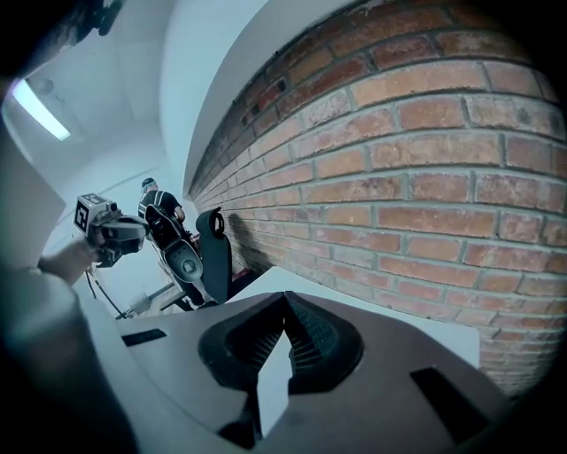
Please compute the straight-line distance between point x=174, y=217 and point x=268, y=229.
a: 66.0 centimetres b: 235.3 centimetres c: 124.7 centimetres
c: 124.7 centimetres
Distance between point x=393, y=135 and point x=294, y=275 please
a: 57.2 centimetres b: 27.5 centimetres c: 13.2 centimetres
a: 57.2 centimetres
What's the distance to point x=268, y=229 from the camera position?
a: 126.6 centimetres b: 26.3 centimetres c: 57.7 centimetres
c: 57.7 centimetres
